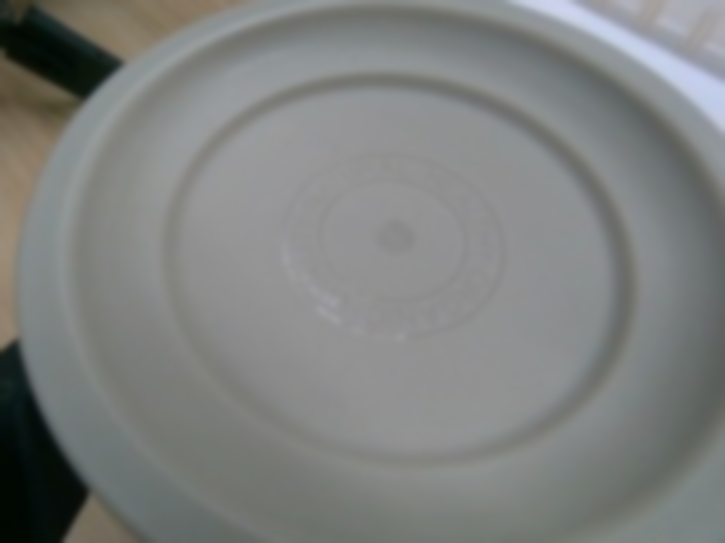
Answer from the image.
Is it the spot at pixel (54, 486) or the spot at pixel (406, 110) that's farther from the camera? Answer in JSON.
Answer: {"estimate": "spot at pixel (406, 110)"}
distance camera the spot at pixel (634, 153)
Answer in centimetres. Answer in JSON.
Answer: {"estimate_cm": 8.7}
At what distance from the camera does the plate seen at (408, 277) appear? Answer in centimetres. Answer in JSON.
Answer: {"estimate_cm": 7.9}
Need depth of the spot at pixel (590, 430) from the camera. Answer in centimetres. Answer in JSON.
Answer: {"estimate_cm": 6.8}
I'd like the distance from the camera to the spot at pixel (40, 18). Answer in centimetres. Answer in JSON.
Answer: {"estimate_cm": 18.9}
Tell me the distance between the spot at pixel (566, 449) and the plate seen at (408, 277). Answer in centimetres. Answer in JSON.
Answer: {"estimate_cm": 3.0}
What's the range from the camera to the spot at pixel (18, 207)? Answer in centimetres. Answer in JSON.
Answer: {"estimate_cm": 18.8}
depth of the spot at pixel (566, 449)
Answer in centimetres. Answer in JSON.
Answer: {"estimate_cm": 6.6}
